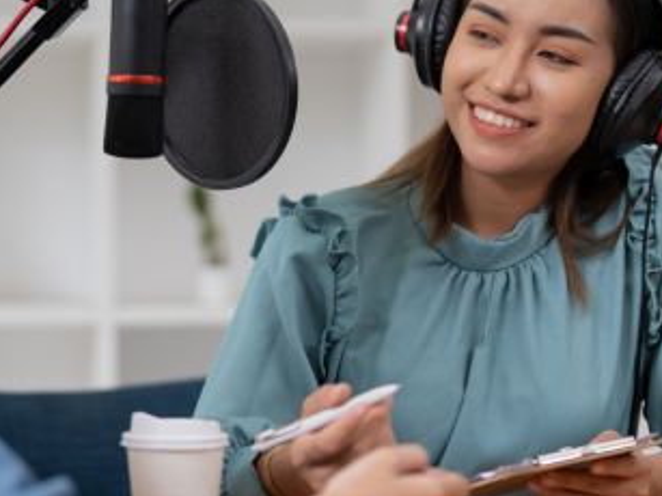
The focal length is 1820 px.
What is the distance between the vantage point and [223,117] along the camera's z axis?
149cm

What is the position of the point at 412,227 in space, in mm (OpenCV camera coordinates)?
(87, -22, 1956)

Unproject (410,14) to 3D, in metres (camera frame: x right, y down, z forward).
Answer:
(0.09, -0.25, 1.96)

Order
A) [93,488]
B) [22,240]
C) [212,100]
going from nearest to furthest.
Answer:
1. [212,100]
2. [93,488]
3. [22,240]

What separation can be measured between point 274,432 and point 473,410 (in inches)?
14.0

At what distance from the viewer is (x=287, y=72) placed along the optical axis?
145 centimetres

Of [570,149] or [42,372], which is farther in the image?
[42,372]

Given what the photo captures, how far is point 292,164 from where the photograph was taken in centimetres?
334

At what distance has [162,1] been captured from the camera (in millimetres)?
1434

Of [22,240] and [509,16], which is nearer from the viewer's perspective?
[509,16]

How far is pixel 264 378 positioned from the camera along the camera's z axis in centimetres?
182

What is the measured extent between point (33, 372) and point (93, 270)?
301 millimetres

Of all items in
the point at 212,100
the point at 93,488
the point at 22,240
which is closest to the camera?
the point at 212,100

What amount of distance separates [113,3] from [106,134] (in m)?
0.11

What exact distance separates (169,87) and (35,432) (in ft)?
1.61

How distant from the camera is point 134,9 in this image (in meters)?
1.42

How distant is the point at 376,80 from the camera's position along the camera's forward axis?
3142 mm

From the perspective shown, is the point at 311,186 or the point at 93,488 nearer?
the point at 93,488

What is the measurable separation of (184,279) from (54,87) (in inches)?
16.8

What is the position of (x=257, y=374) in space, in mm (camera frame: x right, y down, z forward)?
(-73, 126, 1825)

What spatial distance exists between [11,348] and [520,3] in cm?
166

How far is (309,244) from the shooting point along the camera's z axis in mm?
1890

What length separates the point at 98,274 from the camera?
2992mm
